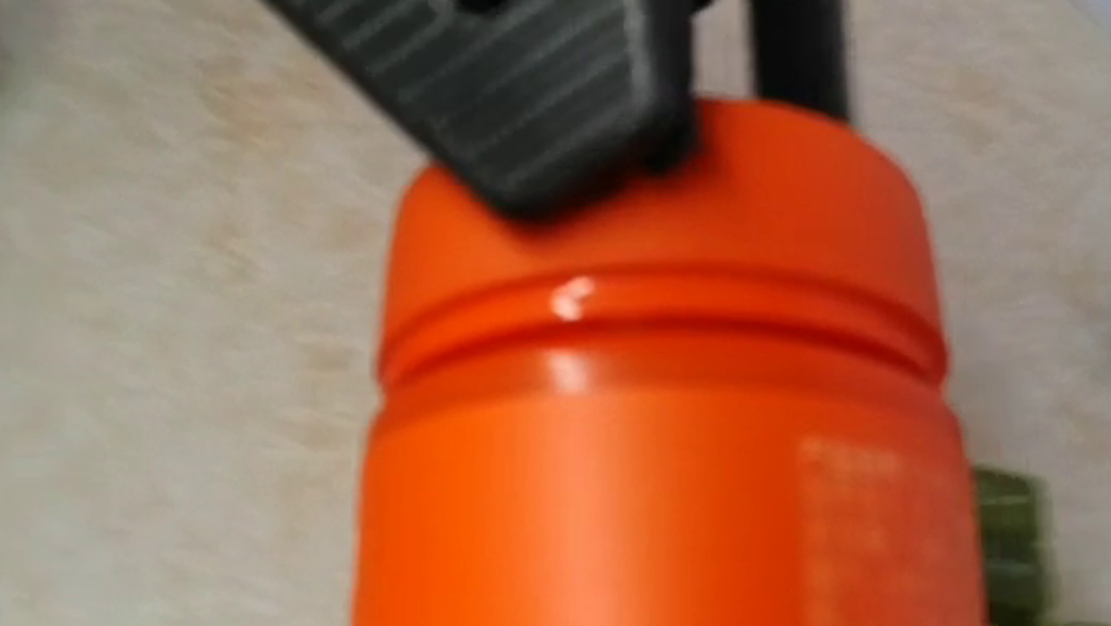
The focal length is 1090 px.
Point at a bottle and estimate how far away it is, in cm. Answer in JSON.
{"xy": [669, 537], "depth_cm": 6.3}
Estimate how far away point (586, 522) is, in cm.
6.5
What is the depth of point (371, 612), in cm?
7.2
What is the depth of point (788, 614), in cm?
6.2
